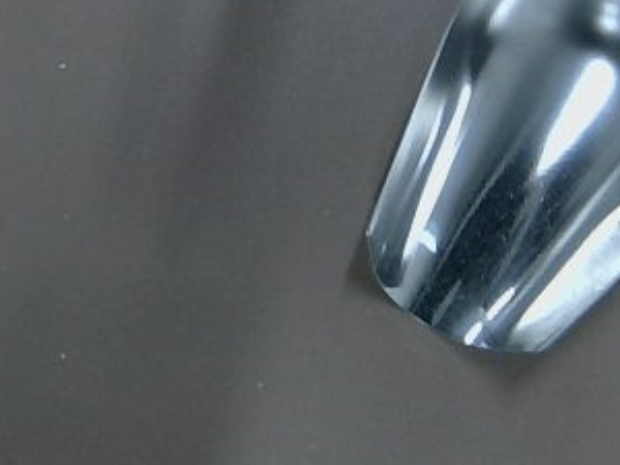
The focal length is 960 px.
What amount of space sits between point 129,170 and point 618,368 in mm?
183

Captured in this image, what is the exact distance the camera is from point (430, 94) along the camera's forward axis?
318 millimetres

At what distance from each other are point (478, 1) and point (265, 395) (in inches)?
5.97

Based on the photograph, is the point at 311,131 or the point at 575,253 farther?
the point at 311,131

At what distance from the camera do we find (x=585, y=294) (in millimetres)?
325

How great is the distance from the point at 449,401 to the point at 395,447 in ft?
0.079

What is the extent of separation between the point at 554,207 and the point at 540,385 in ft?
0.212

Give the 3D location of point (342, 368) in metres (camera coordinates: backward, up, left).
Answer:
(-0.342, -0.047, -0.010)

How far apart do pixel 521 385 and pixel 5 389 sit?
0.179 meters

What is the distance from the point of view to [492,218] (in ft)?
1.071

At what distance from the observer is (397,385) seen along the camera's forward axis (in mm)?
343

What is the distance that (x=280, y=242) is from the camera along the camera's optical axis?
34.3cm

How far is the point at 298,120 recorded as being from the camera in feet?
1.133

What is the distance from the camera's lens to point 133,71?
34.1 cm

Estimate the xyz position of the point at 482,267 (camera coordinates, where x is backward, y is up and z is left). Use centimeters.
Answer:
(-32.8, -1.1, -5.6)

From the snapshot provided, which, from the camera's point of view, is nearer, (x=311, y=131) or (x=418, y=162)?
(x=418, y=162)

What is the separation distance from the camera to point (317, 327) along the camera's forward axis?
0.342m

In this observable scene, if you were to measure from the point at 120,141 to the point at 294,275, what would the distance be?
7.9 centimetres

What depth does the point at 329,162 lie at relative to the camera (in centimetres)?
34.5

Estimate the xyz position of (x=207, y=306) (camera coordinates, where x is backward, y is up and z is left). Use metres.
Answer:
(-0.339, -0.026, 0.036)
